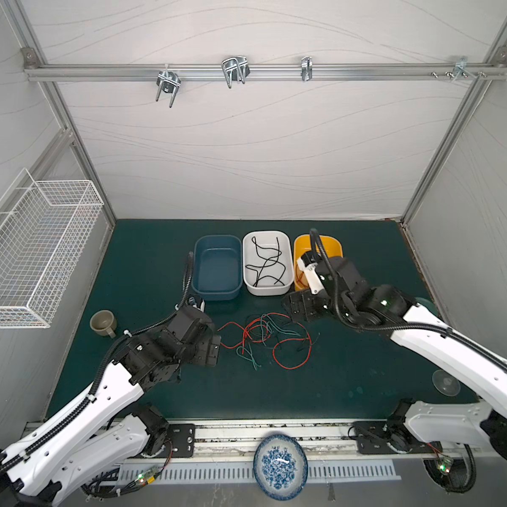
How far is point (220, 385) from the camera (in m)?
0.84
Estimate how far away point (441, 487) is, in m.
0.69
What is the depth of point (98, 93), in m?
0.88
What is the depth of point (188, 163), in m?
1.06
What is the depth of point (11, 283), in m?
0.67
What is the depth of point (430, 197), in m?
1.13
